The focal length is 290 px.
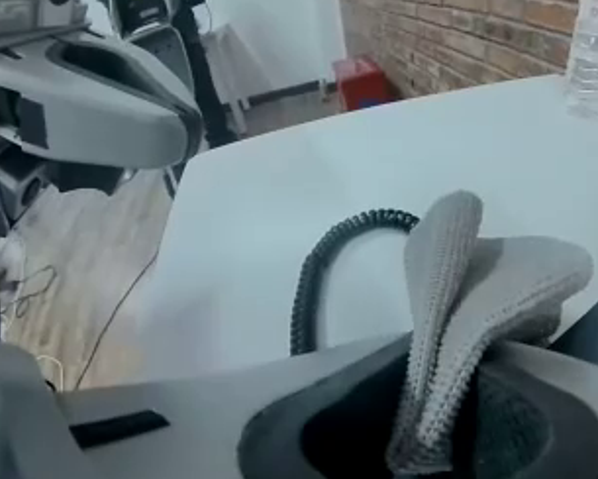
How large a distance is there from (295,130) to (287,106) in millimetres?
2363

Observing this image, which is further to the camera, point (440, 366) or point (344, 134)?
point (344, 134)

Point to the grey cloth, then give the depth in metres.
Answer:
(479,275), 0.090 metres

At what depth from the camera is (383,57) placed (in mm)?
1309

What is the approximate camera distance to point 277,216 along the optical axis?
0.861 feet

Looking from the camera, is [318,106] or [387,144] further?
[318,106]

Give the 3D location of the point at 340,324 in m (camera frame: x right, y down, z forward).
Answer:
(0.022, 0.050, 0.175)

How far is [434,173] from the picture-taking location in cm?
23.9

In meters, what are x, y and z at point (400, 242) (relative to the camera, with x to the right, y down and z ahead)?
(0.068, 0.003, 0.197)

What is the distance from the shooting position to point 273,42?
233.6cm

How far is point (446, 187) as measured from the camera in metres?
0.223

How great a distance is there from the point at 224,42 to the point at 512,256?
2.910 metres

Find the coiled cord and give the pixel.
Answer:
(320,267)

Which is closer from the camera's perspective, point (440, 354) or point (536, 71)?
point (440, 354)

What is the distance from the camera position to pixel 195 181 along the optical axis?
347mm

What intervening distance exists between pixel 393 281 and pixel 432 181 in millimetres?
109

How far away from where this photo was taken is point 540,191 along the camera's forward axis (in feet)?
0.605

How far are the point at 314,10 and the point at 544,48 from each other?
236.4 cm

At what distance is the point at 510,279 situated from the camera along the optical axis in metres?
0.082
